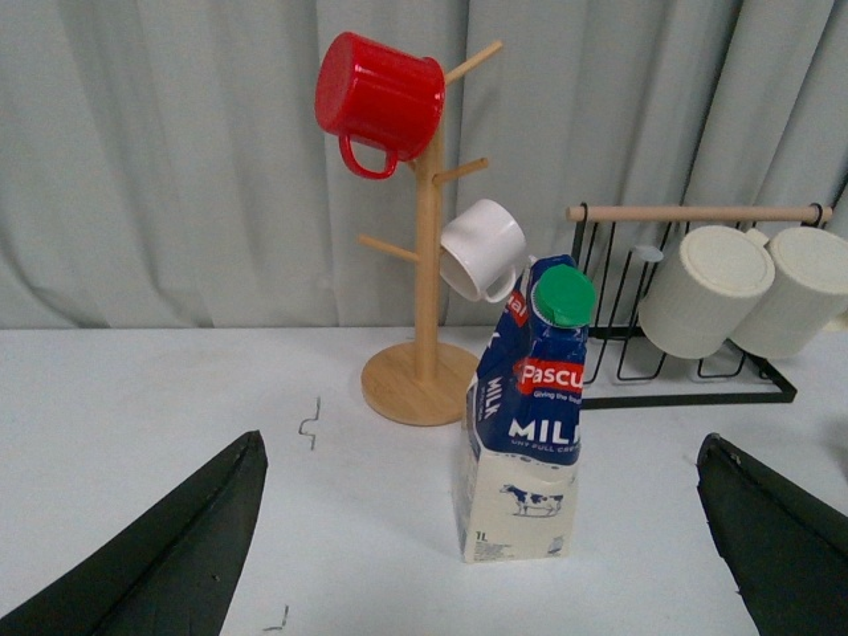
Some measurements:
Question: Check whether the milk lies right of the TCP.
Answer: yep

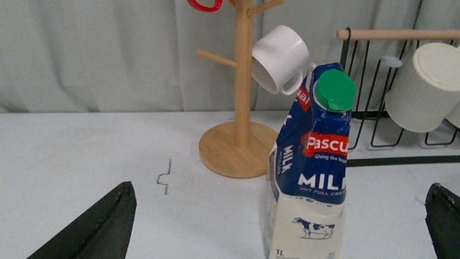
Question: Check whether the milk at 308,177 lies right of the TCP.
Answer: yep

